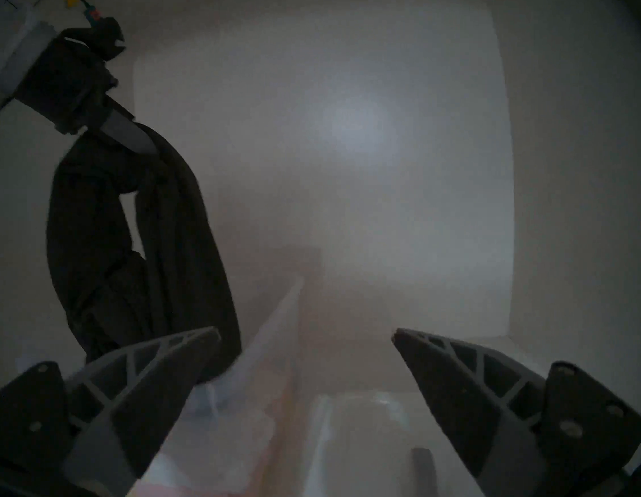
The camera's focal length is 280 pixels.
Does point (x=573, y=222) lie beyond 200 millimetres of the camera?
Yep

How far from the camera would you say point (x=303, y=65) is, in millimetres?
It's 631 millimetres away.

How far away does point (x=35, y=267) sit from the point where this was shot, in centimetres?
I'd estimate 41.8 centimetres.

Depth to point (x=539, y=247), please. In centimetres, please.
I'd estimate 54.2 centimetres.

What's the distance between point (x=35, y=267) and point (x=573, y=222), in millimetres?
They're about 986 millimetres apart.

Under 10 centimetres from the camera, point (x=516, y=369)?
Yep

